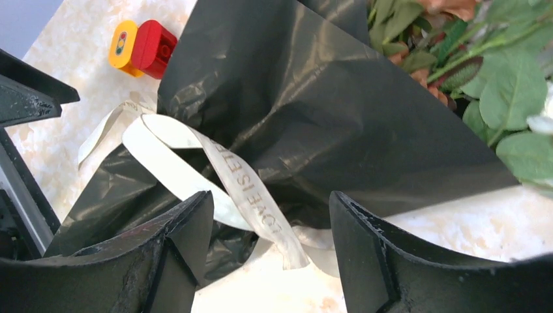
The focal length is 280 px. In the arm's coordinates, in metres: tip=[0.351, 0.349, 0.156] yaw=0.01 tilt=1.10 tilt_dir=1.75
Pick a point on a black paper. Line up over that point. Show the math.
Black paper: at (275, 83)
Spot straight below the gripper: (301, 203)
Error right in the image ≈ -0.012 m
Error up in the image ≈ 0.090 m
Image right, in the arm's axes = (cos(yaw), sin(yaw)) = (cos(0.01), sin(0.01)) = (1.000, 0.010)
Image up, in the arm's axes = (-sin(yaw), cos(yaw)) = (-0.010, 1.000)
Move = error right × image right + error up × image up = -0.012 × (1.000, 0.010) + 0.090 × (-0.010, 1.000) = (-0.013, 0.090) m
Target = tip + move = (0.351, 0.349) + (-0.013, 0.090) = (0.338, 0.439) m
Distance to move = √((-0.013)² + 0.090²) = 0.091 m
Lined up to begin with (within 0.02 m)? 0.091 ≥ 0.02, so no
